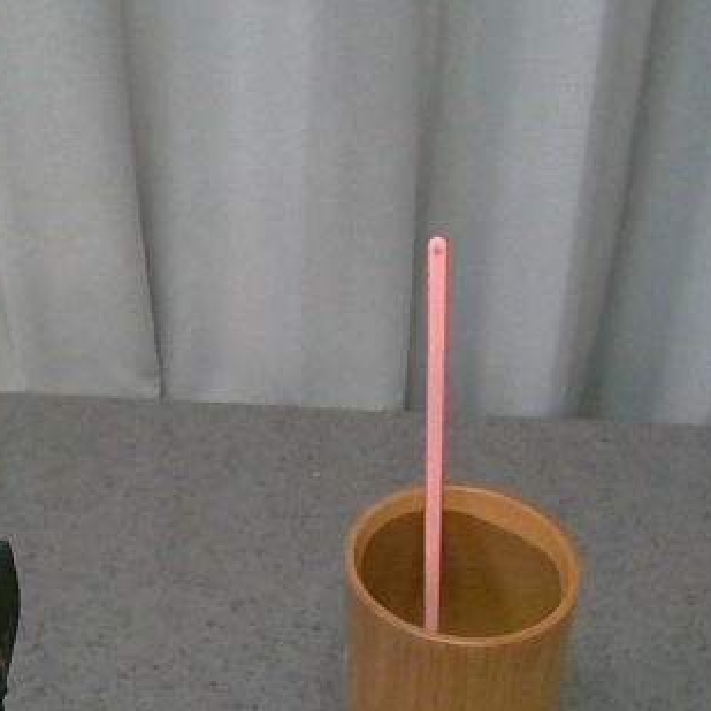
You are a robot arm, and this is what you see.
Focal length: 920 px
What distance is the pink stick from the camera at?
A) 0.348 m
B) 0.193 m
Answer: A
